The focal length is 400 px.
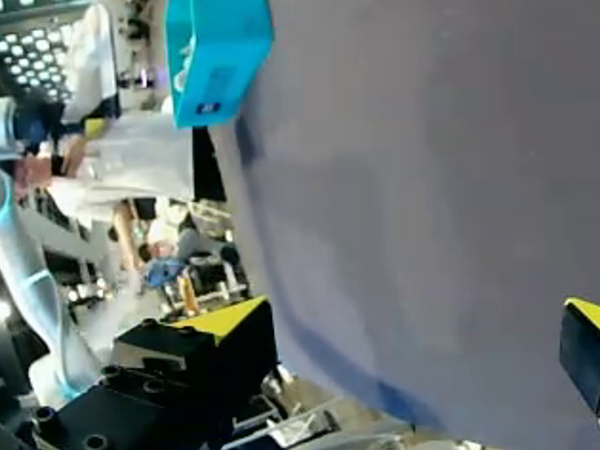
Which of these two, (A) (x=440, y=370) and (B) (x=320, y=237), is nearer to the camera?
(A) (x=440, y=370)

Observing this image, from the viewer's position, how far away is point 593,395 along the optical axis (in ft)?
0.252

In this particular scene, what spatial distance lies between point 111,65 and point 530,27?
0.716 metres

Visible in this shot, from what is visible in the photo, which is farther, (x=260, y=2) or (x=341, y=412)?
(x=341, y=412)

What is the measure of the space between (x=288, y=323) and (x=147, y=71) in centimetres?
741.8

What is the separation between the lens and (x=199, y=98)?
30.79 inches

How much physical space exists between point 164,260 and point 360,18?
3.713 meters

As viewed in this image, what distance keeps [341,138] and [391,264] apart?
6.61 inches

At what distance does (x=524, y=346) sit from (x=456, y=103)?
22.9 cm

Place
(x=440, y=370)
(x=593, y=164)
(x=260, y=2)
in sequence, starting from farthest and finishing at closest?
(x=260, y=2)
(x=440, y=370)
(x=593, y=164)

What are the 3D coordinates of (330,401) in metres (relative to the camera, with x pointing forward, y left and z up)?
(3.388, -0.181, -1.591)

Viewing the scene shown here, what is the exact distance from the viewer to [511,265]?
30.2 cm

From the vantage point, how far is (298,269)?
2.491 ft

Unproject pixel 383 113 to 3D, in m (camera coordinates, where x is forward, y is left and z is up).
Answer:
(0.406, -0.087, 0.118)

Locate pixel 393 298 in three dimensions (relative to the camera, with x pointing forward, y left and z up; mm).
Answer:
(483, -112, -92)

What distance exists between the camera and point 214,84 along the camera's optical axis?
74.0 centimetres

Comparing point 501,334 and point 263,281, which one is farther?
point 263,281

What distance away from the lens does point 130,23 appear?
679.4 cm

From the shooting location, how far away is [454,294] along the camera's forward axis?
14.93 inches

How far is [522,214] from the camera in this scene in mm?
279

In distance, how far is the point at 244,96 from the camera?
814mm

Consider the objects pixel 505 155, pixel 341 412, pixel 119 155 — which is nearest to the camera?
pixel 505 155

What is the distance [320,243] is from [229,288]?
14.184ft
